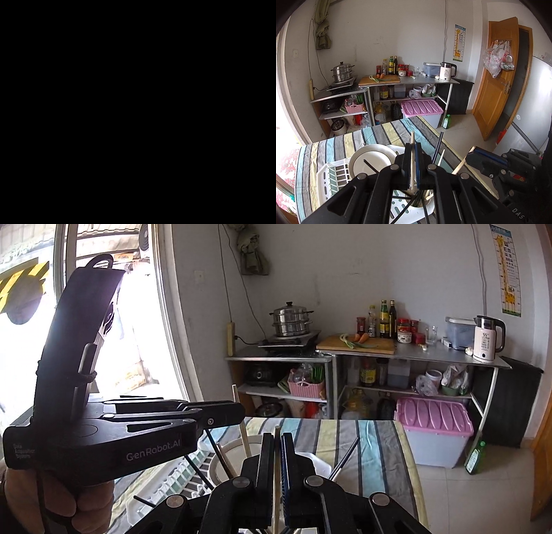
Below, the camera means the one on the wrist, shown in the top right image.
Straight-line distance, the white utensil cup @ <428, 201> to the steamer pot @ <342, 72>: 128.4 cm.
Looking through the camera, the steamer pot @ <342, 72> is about 90.3 cm away.
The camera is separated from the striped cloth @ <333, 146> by 37.3 cm.
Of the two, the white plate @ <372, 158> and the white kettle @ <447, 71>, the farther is the white kettle.
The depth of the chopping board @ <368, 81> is 99.9 cm.
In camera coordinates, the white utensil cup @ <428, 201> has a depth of 20.3 cm.
